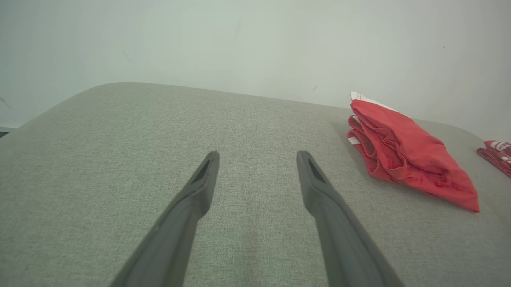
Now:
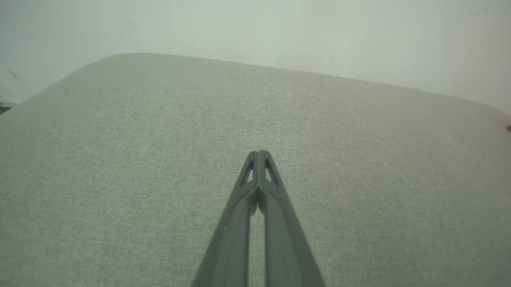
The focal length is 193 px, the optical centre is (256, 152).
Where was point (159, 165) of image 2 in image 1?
[144, 198]
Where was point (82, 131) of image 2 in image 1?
[70, 165]
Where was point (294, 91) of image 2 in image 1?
[275, 122]
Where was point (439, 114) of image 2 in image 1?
hidden
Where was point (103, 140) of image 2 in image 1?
[91, 173]
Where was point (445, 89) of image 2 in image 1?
[420, 112]
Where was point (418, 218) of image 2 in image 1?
[388, 244]
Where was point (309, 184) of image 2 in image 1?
[286, 214]
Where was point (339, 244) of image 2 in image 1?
[313, 273]
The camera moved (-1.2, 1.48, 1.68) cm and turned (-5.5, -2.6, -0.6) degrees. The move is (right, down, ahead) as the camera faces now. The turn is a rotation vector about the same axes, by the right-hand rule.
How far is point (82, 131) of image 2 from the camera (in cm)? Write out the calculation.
In image 1: (70, 165)
Lens distortion: too large to triangulate
Depth by eye ~ 20.2 cm
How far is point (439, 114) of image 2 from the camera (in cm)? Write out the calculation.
In image 1: hidden, so can't triangulate
Depth by eye ~ 33.4 cm
